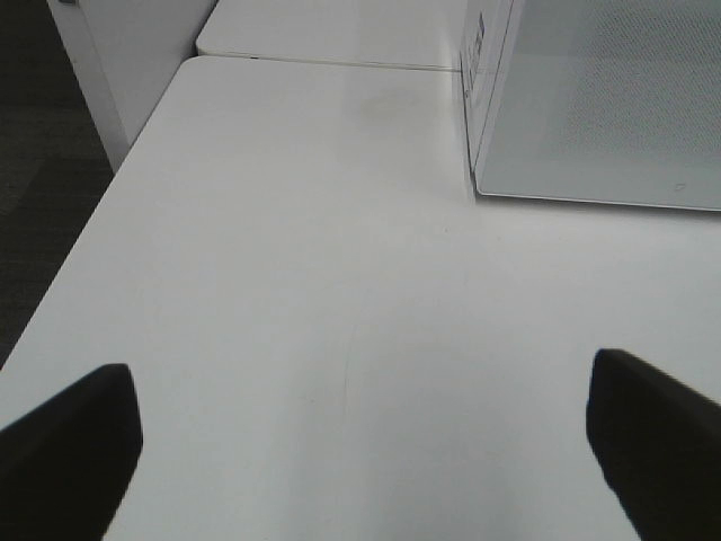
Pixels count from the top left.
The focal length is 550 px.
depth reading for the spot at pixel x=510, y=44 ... 418mm
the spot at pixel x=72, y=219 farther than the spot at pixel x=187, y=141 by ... 1032mm
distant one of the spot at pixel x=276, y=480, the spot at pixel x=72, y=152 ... The spot at pixel x=72, y=152
